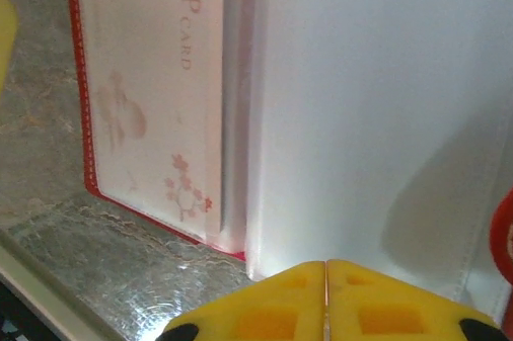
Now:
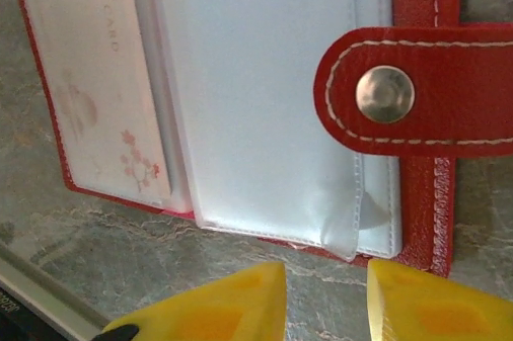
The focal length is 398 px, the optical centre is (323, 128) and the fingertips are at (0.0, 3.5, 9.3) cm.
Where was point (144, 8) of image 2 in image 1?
[232, 32]
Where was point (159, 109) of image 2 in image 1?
[227, 144]
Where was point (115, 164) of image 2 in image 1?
[156, 184]
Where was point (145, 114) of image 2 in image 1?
[208, 145]
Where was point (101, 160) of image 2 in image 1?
[140, 176]
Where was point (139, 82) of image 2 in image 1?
[208, 109]
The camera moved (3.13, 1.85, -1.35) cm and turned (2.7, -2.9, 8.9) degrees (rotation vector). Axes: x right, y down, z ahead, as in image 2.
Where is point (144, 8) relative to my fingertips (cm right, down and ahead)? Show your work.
Match in image 1: (232, 32)
Lens distortion: small
Without the rotation = (232, 32) rotated by (-2.7, 2.9, -8.9) degrees = (242, 66)
Shift in x = 242 - 144 = 98 px
Pixels from centre = 242 - 323 = -81 px
Depth = (focal length × move right - pixels from centre × move ahead) / shift = (398 × 3.13 - (-81) × (-1.35)) / 98 = (1245.74 - 109.35) / 98 = 1136.39 / 98 = 11.6 cm
Right of the camera = (x - centre x) × depth / focal length = (144 - 323) × 11.6 / 398 = -5.2 cm
Down from the camera = (y - centre y) × depth / focal length = (8 - 128) × 11.6 / 398 = -3.5 cm
From the fingertips = (right, down, depth) - fingertips = (-5.2, -3.5, 11.6) - (0.0, 3.5, 9.3) = (-5.2, -7.0, 2.3) cm
If I closed now, would that point be between the fingertips? no
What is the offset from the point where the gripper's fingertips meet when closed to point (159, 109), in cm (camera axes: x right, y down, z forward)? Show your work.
Match in image 1: (227, 144)
Lens distortion: small
Without the rotation = (227, 144) rotated by (-2.7, 2.9, -8.9) degrees = (253, 176)
Shift in x = 253 - 159 = 94 px
Pixels from centre = 253 - 323 = -70 px
Depth = (focal length × move right - pixels from centre × move ahead) / shift = (398 × 3.13 - (-70) × (-1.35)) / 94 = (1245.74 - 94.5) / 94 = 1151.24 / 94 = 12.2 cm
Right of the camera = (x - centre x) × depth / focal length = (159 - 323) × 12.2 / 398 = -5.0 cm
Down from the camera = (y - centre y) × depth / focal length = (109 - 128) × 12.2 / 398 = -0.6 cm
From the fingertips = (right, down, depth) - fingertips = (-5.0, -0.6, 12.2) - (0.0, 3.5, 9.3) = (-5.0, -4.1, 2.9) cm
If I closed now, would that point be between the fingertips? no
